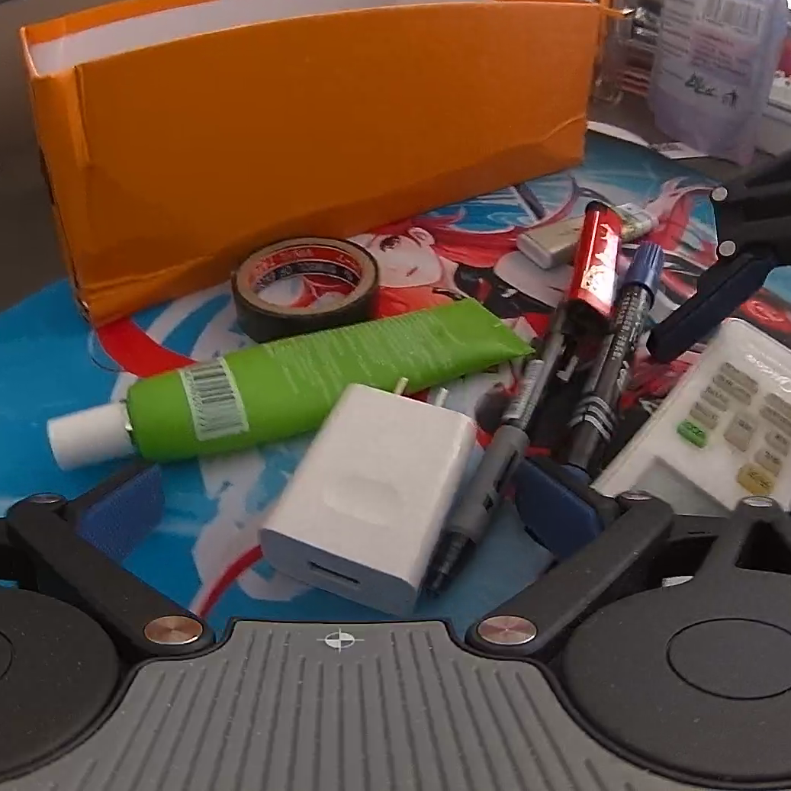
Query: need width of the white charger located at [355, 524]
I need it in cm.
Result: Approximately 3.8 centimeters
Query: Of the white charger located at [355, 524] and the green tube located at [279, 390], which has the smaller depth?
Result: The white charger
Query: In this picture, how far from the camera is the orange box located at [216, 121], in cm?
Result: Approximately 19.3 centimeters
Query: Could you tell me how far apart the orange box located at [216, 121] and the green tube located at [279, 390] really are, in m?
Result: Approximately 0.100 meters
